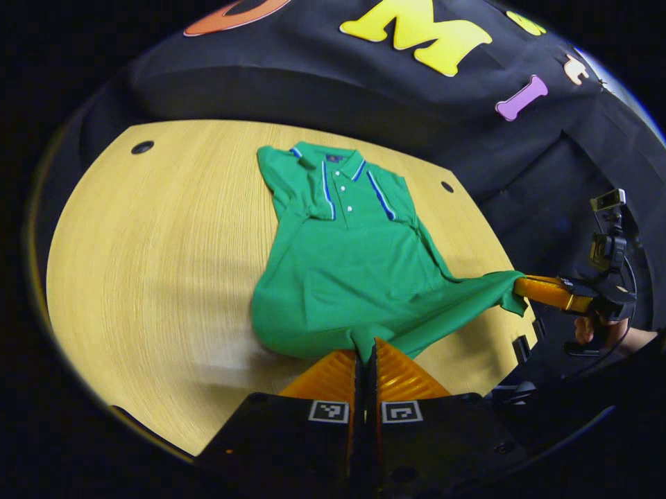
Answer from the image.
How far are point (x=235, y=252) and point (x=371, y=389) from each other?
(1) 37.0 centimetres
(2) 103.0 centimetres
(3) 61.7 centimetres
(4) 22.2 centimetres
4
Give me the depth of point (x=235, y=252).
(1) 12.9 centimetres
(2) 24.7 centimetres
2
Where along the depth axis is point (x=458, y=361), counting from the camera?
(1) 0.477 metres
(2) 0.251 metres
2
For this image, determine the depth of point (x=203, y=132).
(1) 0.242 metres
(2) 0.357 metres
2
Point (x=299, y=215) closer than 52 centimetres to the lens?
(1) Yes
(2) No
1
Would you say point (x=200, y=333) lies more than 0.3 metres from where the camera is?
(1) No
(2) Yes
1
